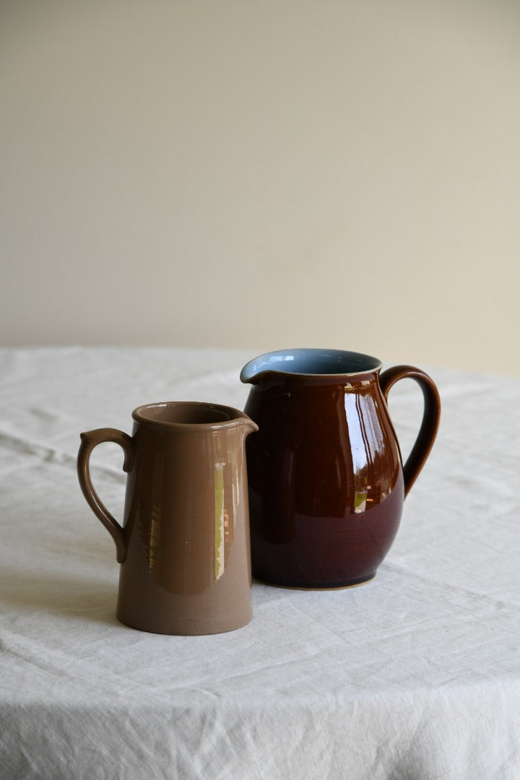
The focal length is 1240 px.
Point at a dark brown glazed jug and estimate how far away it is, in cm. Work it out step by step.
Location: (326, 466)
Edge pixels: (315, 587), (339, 351)
Apparent size = √((339 − 315)² + (587 − 351)²) = 237 px
Real size ≈ 16.6 cm
Distance = focal length × real size ÷ apparent size = 1240 × 16.6 ÷ 237 = 86.9 cm
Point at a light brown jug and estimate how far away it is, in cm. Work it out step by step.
Location: (180, 517)
Edge pixels: (172, 401), (188, 634)
Apparent size = √((188 − 172)² + (634 − 401)²) = 234 px
Real size ≈ 15.1 cm
Distance = focal length × real size ÷ apparent size = 1240 × 15.1 ÷ 234 = 80.0 cm
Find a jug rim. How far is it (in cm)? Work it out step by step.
Location: (310, 362)
Edge pixels: (242, 369), (380, 361)
Apparent size = √((380 − 242)² + (369 − 361)²) = 138 px
Real size ≈ 10.5 cm
Distance = focal length × real size ÷ apparent size = 1240 × 10.5 ÷ 138 = 94.3 cm
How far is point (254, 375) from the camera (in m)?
0.886
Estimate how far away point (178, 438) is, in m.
0.797
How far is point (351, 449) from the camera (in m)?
0.867
